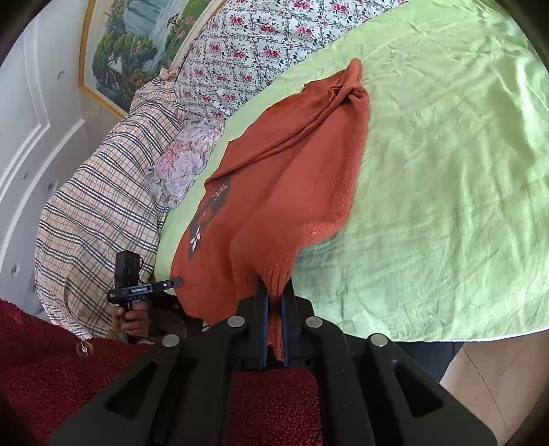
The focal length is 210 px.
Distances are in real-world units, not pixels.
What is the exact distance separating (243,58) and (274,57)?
11.0 cm

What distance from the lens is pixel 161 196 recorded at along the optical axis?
84.7 cm

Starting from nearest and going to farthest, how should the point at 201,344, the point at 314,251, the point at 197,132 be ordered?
1. the point at 201,344
2. the point at 314,251
3. the point at 197,132

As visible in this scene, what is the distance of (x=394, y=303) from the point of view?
4.01 inches

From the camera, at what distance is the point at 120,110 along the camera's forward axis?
1.236 metres

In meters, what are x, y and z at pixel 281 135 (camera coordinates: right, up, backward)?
(0.019, 0.169, -0.366)

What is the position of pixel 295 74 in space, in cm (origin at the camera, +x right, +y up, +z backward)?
(7.5, 47.6, -53.9)

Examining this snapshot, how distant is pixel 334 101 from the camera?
26.5cm

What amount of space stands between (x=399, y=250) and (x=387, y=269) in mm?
13

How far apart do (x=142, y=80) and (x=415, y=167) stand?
1584 mm

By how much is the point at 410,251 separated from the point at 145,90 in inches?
52.84

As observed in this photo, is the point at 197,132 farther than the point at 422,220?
Yes

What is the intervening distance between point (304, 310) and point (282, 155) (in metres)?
0.290

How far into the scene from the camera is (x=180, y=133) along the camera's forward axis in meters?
0.871

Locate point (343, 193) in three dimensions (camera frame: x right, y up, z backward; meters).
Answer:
(0.055, 0.025, -0.154)

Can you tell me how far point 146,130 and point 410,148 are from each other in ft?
3.325

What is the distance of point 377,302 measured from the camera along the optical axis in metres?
0.111

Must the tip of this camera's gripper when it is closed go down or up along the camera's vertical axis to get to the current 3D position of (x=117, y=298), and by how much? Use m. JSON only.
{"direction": "down", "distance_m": 0.107}

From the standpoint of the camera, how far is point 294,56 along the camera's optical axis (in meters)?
0.531

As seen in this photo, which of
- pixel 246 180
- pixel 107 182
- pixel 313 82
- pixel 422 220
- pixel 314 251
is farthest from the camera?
pixel 107 182

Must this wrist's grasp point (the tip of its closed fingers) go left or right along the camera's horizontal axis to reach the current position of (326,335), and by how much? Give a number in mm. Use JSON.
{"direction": "right", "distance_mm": 20}

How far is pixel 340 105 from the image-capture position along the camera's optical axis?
0.259m

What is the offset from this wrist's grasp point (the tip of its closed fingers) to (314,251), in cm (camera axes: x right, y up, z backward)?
(3.1, 1.7, -3.0)

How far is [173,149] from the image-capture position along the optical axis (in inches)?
33.33

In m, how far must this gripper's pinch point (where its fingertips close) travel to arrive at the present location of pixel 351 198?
0.084

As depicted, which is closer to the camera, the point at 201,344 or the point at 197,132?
the point at 201,344

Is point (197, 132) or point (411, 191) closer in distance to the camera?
point (411, 191)
